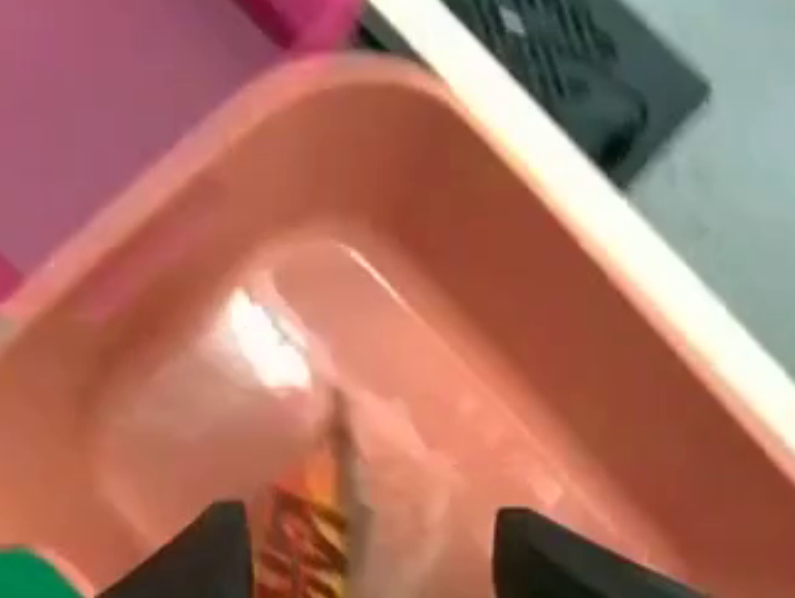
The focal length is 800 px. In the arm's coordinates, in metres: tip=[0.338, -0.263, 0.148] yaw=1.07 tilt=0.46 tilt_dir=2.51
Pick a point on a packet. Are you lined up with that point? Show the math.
Packet: at (317, 579)
Where the gripper would land: (327, 513)
Gap right in the image ~ -0.002 m
Gap up in the image ~ -0.015 m
Image right, in the arm's axes = (cos(yaw), sin(yaw)) = (cos(1.07), sin(1.07)) = (0.480, 0.877)
Image up, in the arm's axes = (-sin(yaw), cos(yaw)) = (-0.877, 0.480)
Move = gap right * image right + gap up * image up = -0.002 * (0.480, 0.877) + (-0.015) * (-0.877, 0.480) = (0.012, -0.009) m
Target = tip + move = (0.338, -0.263) + (0.012, -0.009) = (0.350, -0.272) m
Length of the move = sqrt(0.012**2 + (-0.009)**2) = 0.015 m
Lined up (within 0.02 m)? 0.015 < 0.02, so yes
